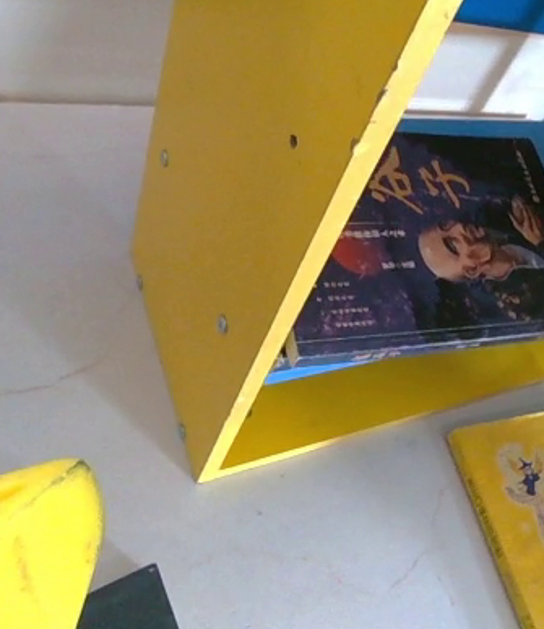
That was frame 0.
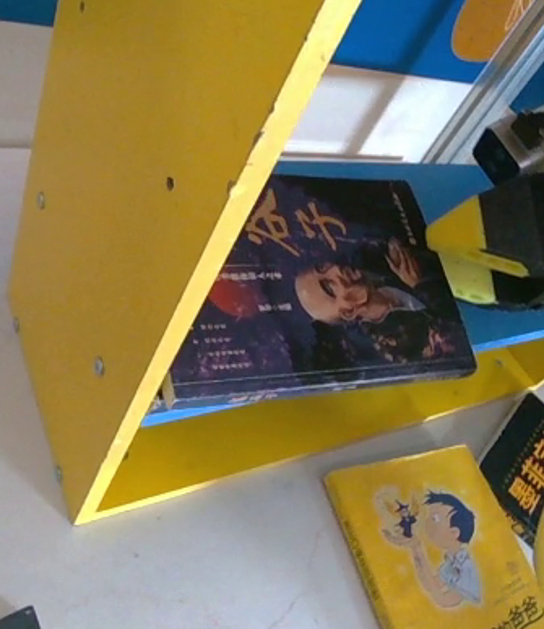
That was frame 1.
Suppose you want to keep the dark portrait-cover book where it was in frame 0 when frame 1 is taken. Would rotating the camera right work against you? yes
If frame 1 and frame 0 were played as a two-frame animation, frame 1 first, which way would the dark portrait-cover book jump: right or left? right
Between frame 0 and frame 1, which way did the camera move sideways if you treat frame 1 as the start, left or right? left
